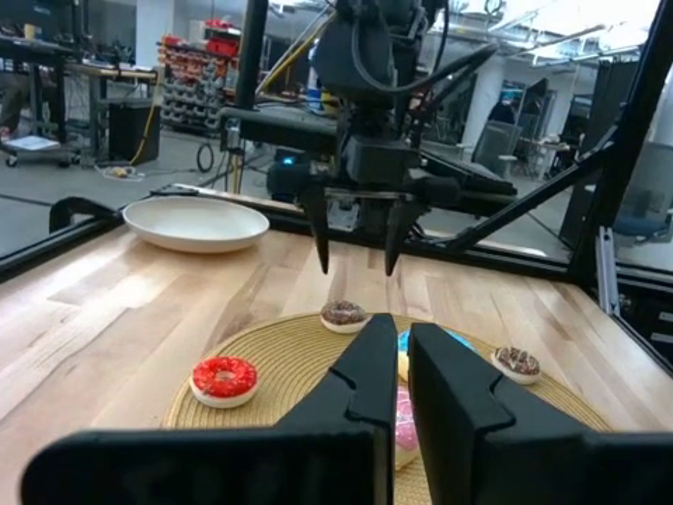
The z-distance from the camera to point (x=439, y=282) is 628 millimeters.
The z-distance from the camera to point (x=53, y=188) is 2867 millimeters.
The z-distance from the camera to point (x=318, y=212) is 423 millimeters.
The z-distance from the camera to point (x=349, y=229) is 759 millimeters.
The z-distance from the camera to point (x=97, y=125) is 3661 millimeters.
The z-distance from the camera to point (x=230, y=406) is 327 millimeters.
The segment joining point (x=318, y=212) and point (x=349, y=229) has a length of 338 millimeters.
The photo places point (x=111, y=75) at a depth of 3617 millimeters.
